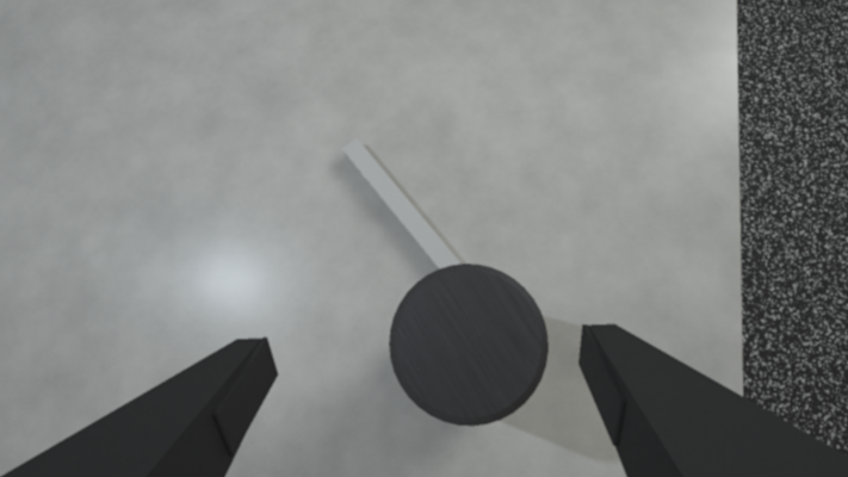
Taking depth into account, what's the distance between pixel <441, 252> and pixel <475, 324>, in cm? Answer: 12
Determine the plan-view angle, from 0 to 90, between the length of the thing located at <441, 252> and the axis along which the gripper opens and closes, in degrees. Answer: 54
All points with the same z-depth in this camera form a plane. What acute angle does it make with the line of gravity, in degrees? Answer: 72
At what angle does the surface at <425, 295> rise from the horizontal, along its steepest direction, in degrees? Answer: 1
